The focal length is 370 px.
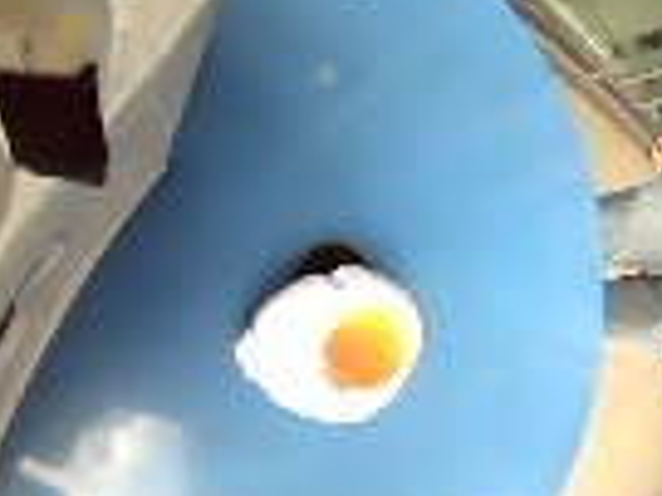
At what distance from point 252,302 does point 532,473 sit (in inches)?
17.50

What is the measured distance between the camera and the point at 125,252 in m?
0.229

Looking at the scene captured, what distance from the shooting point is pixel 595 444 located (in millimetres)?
1706

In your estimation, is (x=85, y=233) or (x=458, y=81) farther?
(x=458, y=81)

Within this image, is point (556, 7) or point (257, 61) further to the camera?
point (556, 7)

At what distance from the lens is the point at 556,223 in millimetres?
462

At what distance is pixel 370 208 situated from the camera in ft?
1.043

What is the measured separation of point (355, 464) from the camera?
0.918 ft

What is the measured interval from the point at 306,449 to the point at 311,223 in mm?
178

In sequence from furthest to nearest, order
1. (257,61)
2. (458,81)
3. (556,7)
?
1. (556,7)
2. (458,81)
3. (257,61)

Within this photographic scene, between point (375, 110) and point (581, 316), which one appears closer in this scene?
point (375, 110)

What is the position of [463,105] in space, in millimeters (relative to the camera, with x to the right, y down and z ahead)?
(144, -165, 394)

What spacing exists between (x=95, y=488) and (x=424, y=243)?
0.333 metres

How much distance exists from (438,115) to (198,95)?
0.772 ft

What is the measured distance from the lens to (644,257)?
0.622 meters

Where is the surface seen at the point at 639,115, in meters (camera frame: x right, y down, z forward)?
(2.414, -1.196, 2.315)

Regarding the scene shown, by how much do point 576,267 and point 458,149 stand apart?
283 mm

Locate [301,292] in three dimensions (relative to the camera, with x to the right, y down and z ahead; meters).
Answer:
(-0.018, 0.026, 0.220)

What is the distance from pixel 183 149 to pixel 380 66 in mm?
202

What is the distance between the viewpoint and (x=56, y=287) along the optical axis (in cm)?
15.6

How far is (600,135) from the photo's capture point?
7.247 ft

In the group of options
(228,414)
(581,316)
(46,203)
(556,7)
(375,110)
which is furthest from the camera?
(556,7)

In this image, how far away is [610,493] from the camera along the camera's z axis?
1.820m
